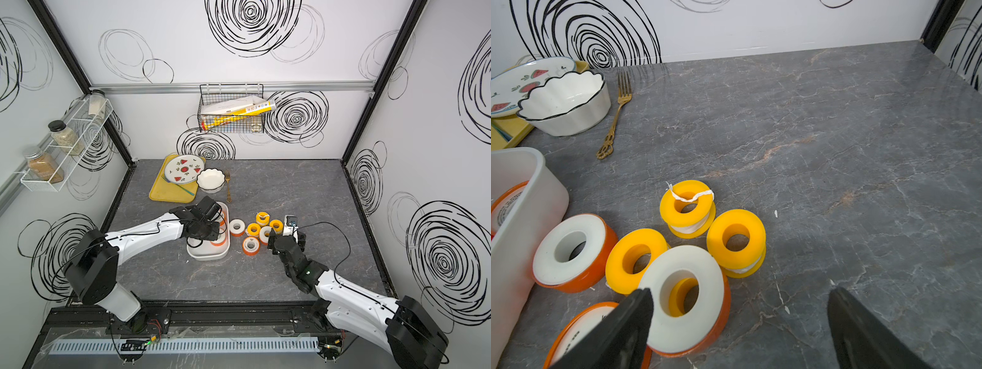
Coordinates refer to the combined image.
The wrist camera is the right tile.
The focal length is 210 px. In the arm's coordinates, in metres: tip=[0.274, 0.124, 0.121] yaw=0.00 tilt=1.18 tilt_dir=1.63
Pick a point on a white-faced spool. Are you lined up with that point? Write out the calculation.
White-faced spool: pixel (711, 300)
Where the gripper would land if lowered vertically: (759, 334)
Error right in the picture ≈ -0.031 m
Error up in the picture ≈ 0.014 m
Picture right, in the arm's axes = (cos(yaw), sin(yaw)) = (cos(0.00), sin(0.00)) = (1.000, 0.000)
Picture up, in the arm's axes = (-sin(yaw), cos(yaw)) = (0.000, 1.000)
Move = error right × picture right + error up × picture up = -0.031 × (1.000, 0.000) + 0.014 × (0.000, 1.000) = (-0.031, 0.014) m
Target = tip + move = (0.274, 0.124) + (-0.031, 0.014) = (0.243, 0.138) m
Length of the move = √((-0.031)² + 0.014²) = 0.034 m
Lined up (within 0.02 m)? 0.034 ≥ 0.02, so no
